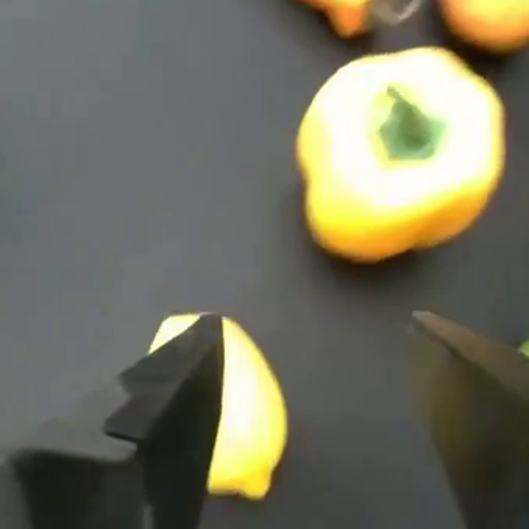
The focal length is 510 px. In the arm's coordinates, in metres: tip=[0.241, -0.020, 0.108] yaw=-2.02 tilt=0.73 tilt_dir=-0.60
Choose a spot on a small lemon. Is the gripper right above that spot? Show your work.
Small lemon: pixel (237, 412)
Where the gripper would land: (268, 383)
Error right in the image ≈ -0.011 m
Error up in the image ≈ -0.010 m
Image right, in the arm's axes = (cos(yaw), sin(yaw)) = (cos(-2.02), sin(-2.02)) = (-0.434, -0.901)
Image up, in the arm's axes = (-sin(yaw), cos(yaw)) = (0.901, -0.434)
Move = error right × image right + error up × image up = -0.011 × (-0.434, -0.901) + (-0.010) × (0.901, -0.434) = (-0.004, 0.014) m
New position = tip + move = (0.241, -0.020) + (-0.004, 0.014) = (0.237, -0.006) m
Distance to move = √((-0.004)² + 0.014²) = 0.015 m
Lined up (within 0.02 m)? 0.015 < 0.02, so yes
